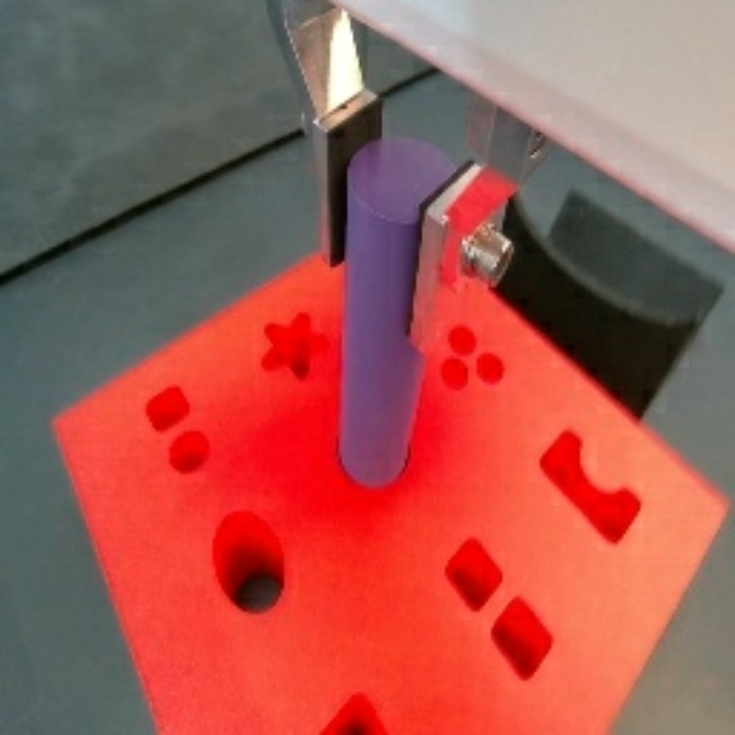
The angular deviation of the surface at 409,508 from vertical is 85 degrees.
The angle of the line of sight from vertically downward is 42 degrees.
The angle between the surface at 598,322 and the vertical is 0 degrees.
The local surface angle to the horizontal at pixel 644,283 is 54 degrees.
